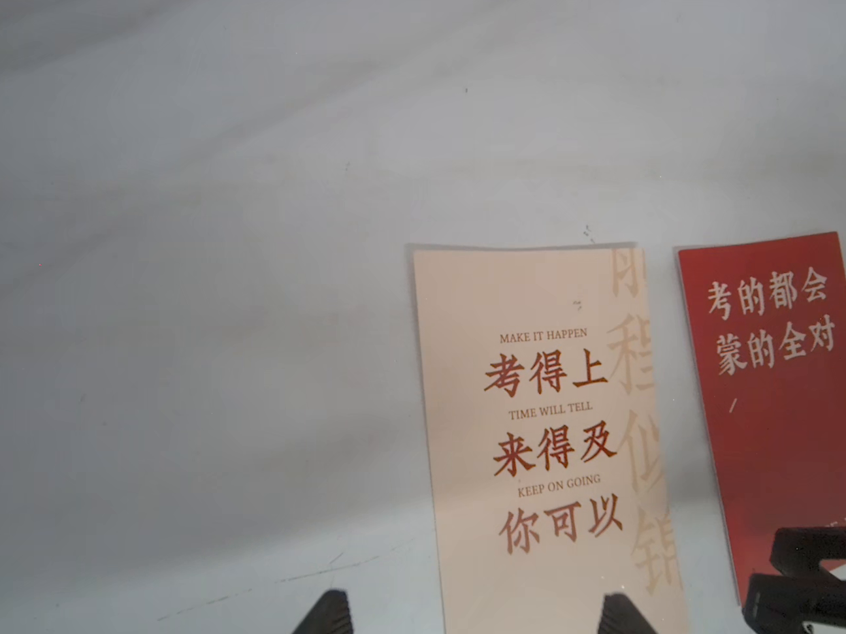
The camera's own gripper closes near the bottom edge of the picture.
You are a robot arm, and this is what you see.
Looking through the wrist camera, the vertical separation between the gripper's forward line and the card at 535,322 is 29 mm up.
Counting only the direction the gripper points, the card at 535,322 is ahead of the jaw tips by 94 mm.
To center on the card at 535,322, the arm must translate right.
